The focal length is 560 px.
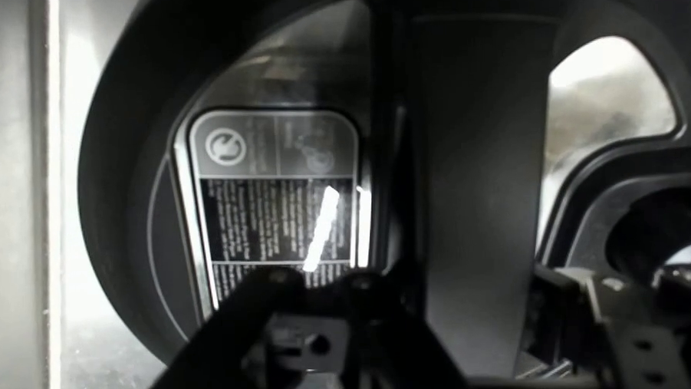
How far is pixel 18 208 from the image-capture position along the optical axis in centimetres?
27.5

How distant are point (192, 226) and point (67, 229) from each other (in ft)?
0.56

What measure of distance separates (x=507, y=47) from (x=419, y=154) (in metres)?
0.03

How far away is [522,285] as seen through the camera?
135mm

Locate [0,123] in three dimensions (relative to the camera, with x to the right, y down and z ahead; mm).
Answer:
(-150, -31, 247)

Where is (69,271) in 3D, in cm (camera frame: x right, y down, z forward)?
(-15.4, 4.3, 31.3)

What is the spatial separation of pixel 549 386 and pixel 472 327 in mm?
42

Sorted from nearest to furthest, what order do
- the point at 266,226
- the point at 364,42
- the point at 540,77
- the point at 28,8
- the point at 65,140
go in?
the point at 540,77 → the point at 364,42 → the point at 266,226 → the point at 28,8 → the point at 65,140

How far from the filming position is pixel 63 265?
1.022ft

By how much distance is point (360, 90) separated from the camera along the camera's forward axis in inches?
5.91

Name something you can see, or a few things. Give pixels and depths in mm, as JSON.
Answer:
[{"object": "label", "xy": [277, 215], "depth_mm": 164}]

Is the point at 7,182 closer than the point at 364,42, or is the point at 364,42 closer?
the point at 364,42

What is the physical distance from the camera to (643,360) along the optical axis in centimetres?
9.2

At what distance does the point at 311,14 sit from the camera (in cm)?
14.0

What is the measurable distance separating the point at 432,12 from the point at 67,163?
23.0 cm

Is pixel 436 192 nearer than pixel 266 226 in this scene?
Yes

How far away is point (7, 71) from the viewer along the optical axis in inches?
9.55

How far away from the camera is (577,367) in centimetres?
13.4
